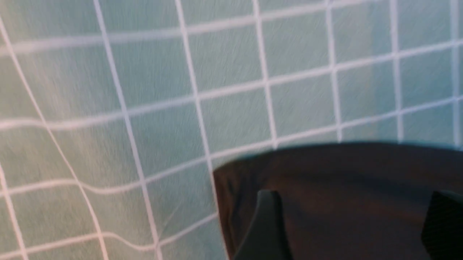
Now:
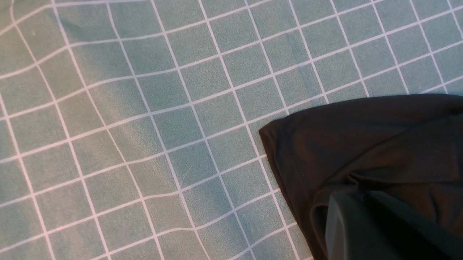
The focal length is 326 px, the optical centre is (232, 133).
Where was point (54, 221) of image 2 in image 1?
out of view
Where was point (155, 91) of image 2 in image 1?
[141, 70]
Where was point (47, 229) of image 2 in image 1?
out of view
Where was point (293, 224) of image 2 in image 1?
out of view
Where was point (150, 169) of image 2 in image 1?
[116, 203]
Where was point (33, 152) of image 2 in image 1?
out of view
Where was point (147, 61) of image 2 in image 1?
[132, 13]
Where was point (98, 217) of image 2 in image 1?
[28, 252]
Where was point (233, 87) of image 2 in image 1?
[268, 80]
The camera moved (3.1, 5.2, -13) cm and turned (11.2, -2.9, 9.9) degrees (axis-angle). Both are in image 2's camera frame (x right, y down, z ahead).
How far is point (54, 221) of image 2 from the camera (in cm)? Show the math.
Same point in image 1: out of view, so can't triangulate
Depth by eye ≈ 31.8 cm
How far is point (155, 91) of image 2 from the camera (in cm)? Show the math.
Same point in image 1: (141, 70)
Lens distortion: small
Without the rotation = (141, 70) rotated by (-11.2, 2.9, -9.9) degrees = (156, 149)
Disparity in y = 149 - 91 = 58 px
Pixels from centre = 149 - 133 = 16 px
Depth = (focal length × move down - pixels from centre × move ahead) / disparity = (326 × 5.2 - 16 × (-13)) / 58 = (1695.2 - (-208)) / 58 = 1903.2 / 58 = 32.8 cm
